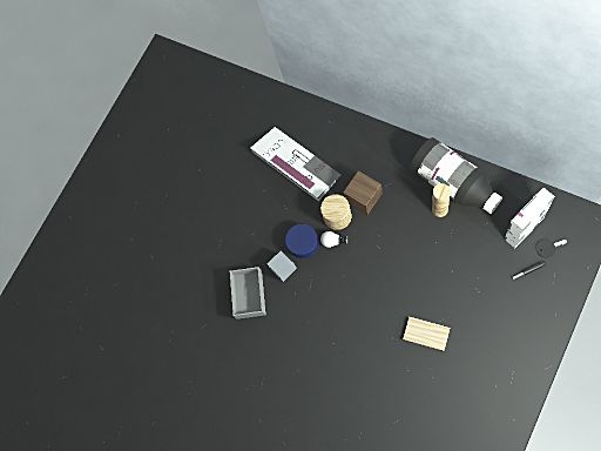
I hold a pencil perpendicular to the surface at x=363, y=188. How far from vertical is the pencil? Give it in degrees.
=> 0
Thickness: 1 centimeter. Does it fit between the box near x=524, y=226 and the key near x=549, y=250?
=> Yes.
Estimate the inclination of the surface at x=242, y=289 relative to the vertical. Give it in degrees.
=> 89
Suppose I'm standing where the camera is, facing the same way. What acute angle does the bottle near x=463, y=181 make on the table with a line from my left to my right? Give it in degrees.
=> 41
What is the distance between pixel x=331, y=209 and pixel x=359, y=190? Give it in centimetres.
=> 5
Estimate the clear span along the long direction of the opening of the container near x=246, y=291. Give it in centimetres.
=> 7
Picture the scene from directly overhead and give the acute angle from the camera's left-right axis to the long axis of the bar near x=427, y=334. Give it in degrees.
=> 18
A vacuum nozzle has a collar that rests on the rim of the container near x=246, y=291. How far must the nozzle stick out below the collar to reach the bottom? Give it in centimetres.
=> 2
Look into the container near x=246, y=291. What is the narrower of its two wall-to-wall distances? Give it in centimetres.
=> 4
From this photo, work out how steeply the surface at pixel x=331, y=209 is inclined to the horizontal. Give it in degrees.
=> 0
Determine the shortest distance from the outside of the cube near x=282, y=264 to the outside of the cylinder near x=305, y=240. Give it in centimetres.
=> 1
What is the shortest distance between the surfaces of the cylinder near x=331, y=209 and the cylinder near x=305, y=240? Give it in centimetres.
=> 2
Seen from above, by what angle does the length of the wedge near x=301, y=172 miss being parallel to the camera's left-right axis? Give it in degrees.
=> 40
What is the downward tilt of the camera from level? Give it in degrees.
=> 70
